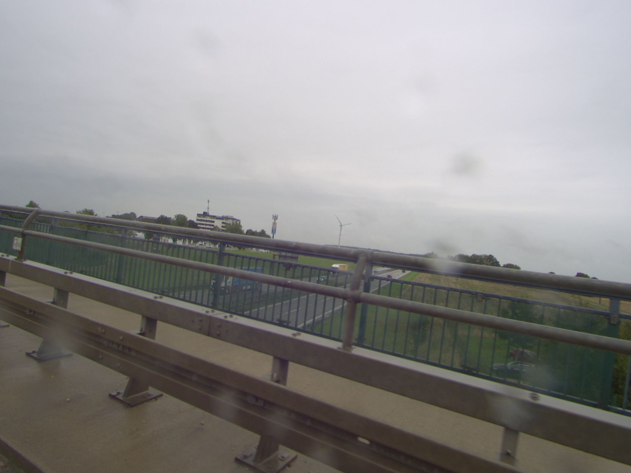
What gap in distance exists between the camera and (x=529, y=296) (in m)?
42.4

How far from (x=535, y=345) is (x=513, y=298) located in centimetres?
4341

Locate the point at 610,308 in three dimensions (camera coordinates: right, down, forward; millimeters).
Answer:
(9325, 2201, 12678)

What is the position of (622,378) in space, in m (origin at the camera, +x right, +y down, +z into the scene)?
(8.90, 3.98, 11.60)

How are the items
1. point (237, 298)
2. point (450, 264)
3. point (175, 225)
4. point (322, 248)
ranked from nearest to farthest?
point (450, 264) < point (322, 248) < point (175, 225) < point (237, 298)

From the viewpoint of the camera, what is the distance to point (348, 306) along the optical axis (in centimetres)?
502

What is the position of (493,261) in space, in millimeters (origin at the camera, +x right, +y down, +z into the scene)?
(920, 124, 2051)

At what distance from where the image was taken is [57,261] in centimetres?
823

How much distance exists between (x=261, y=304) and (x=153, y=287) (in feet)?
7.77

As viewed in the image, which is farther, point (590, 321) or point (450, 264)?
point (590, 321)

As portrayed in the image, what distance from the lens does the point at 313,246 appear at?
9.23 feet

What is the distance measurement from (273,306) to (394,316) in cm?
176

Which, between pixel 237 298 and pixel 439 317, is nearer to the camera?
pixel 439 317

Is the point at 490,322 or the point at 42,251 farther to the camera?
the point at 42,251

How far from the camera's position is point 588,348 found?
385 cm

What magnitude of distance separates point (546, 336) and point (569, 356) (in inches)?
10.3

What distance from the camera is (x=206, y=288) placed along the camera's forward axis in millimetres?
6230

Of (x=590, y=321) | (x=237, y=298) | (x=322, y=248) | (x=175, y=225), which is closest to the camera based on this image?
(x=322, y=248)

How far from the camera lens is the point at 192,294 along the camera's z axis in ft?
20.8

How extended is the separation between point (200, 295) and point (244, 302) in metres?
0.90

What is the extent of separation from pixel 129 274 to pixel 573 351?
6775 mm

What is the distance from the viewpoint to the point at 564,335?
3972mm

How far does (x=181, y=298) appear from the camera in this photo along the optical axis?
645 cm
